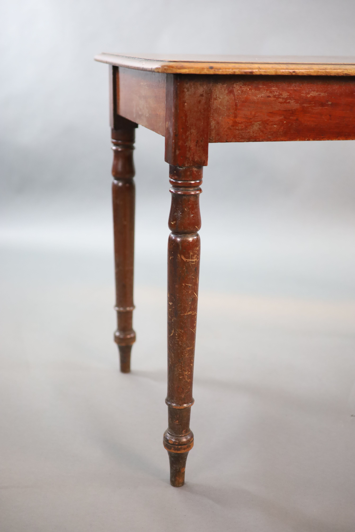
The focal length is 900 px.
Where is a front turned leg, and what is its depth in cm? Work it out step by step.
Location: (182, 311)
Endpoints: (176, 484), (187, 167)
Size in the image = √((187 − 176)² + (484 − 167)²) = 317 px
Actual size ≈ 56.0 cm
Depth = focal length × actual size / size in the image = 900 × 56.0 / 317 = 159.0 cm
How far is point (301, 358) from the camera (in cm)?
220.0
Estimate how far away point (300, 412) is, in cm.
194.9
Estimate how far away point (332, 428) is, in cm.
188.3
